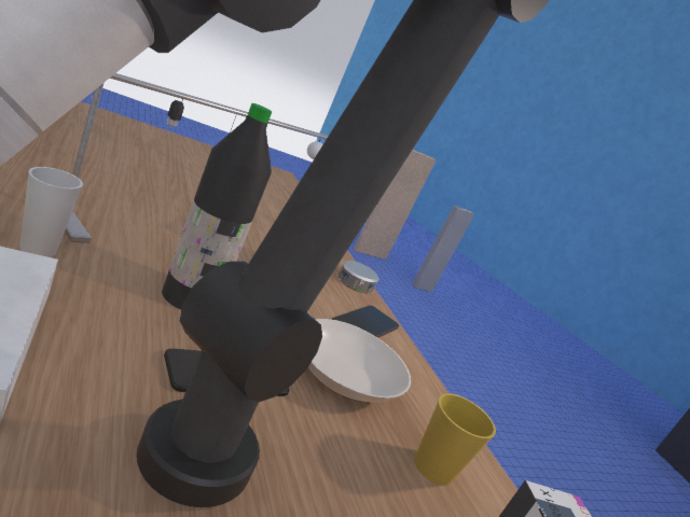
I want to know how far the can seen at (358, 277) is from the camera. Tell me briefly.

That's 111cm.

What's the as-the-crow-flies distance from the surface at (564, 452) to the surface at (490, 462)? Tell me briefly.

Somewhere around 174cm.

The surface at (564, 452) and the bowl seen at (358, 364): which of them is farther from the lens? Tell me briefly.

The surface at (564, 452), I'd say.

Compute the norm of the vector from the bowl seen at (358, 364) to the can seen at (358, 277). Tell me briefly.

roughly 29cm

Depth check: which is nearer the camera, the surface at (371, 472) or the phone seen at (370, 321)? Tell me briefly.

The nearer one is the surface at (371, 472).

Is the surface at (325, 358) set back farther from the camera than the cup seen at (451, 441)? Yes or no?

yes

Along the viewing direction, how far away is the surface at (51, 209)? Tell me briefly.

72cm or so.

